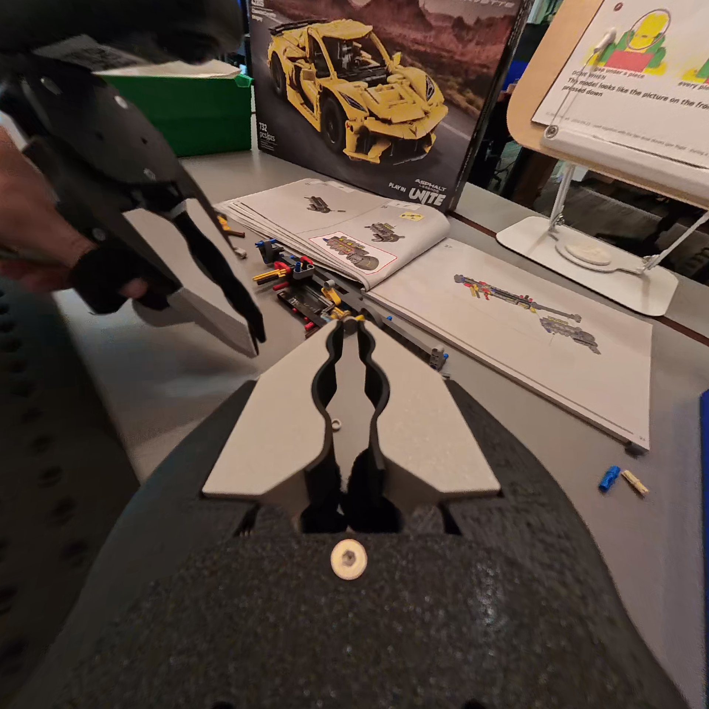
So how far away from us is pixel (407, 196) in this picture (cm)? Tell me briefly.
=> I'd estimate 47.3 cm.
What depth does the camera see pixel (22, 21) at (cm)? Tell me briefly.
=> Looks like 11.4 cm.
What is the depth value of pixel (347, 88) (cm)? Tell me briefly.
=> The depth is 42.9 cm.
